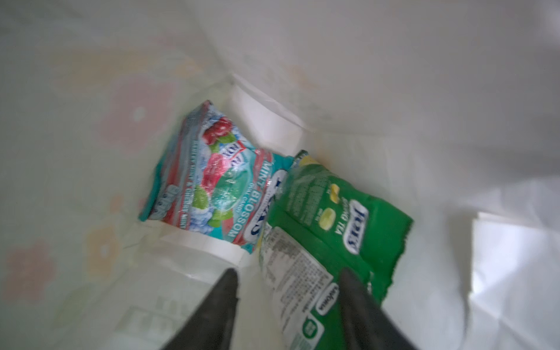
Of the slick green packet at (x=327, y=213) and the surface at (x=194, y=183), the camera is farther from the surface at (x=194, y=183).
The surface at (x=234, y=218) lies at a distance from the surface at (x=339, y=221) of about 11 centimeters.
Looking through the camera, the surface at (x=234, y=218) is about 20 centimeters away.
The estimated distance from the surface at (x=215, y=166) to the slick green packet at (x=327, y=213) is 11 centimeters.
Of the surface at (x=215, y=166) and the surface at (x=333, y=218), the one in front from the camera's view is the surface at (x=333, y=218).
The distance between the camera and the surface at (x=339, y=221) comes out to 13 centimeters.
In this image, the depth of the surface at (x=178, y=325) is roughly 17 centimeters.
